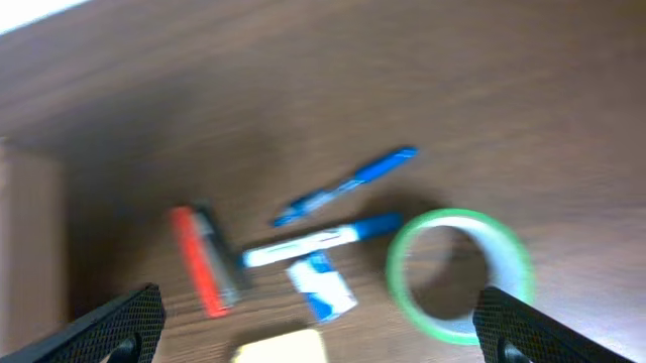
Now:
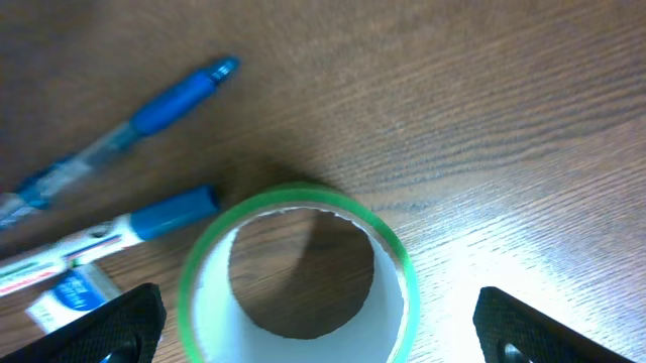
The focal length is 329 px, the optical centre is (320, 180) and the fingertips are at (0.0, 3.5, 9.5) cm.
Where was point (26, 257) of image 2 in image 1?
[294, 240]
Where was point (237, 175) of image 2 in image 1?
[411, 209]
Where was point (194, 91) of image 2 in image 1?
[392, 162]
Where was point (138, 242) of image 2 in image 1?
[353, 240]
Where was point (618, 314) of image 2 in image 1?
out of view
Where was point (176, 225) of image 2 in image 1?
[374, 232]
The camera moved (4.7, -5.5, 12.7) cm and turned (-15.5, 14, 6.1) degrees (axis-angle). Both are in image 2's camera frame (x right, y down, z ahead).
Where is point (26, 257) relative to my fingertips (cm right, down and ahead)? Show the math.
Same point in image 1: (294, 240)
Lens distortion: small
Without the rotation = (294, 240) rotated by (15.5, -14, -6.1) degrees = (213, 158)
Disparity in x = 213 - 26 = 187 px
Pixels from centre = 213 - 320 = -107 px
Depth = (focal length * move right - pixels from centre * move ahead) / disparity = (329 * 4.7 - (-107) * 12.7) / 187 = (1546.3 - (-1358.9)) / 187 = 2905.2 / 187 = 15.5 cm
Right of the camera: about -14.0 cm
Down from the camera: about 3.7 cm
Offset = (right, down, depth) - fingertips = (-14.0, 3.7, 15.5) - (0.0, 3.5, 9.5) = (-14.0, 0.2, 6.0) cm
Would closing now pinch that exact spot? no
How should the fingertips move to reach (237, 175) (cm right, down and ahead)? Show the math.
Same point in image 1: (411, 209)
Lens distortion: small
Without the rotation = (411, 209) rotated by (15.5, -14, -6.1) degrees = (327, 114)
Disparity in x = 327 - 237 = 90 px
Pixels from centre = 327 - 320 = 7 px
Depth = (focal length * move right - pixels from centre * move ahead) / disparity = (329 * 4.7 - 7 * 12.7) / 90 = (1546.3 - 88.9) / 90 = 1457.4 / 90 = 16.2 cm
Right of the camera = (x - centre x) * depth / focal length = (237 - 320) * 16.2 / 329 = -4.1 cm
Down from the camera = (y - centre y) * depth / focal length = (175 - 180) * 16.2 / 329 = -0.2 cm
Offset = (right, down, depth) - fingertips = (-4.1, -0.2, 16.2) - (0.0, 3.5, 9.5) = (-4.1, -3.7, 6.7) cm
Would closing now pinch that exact spot? no
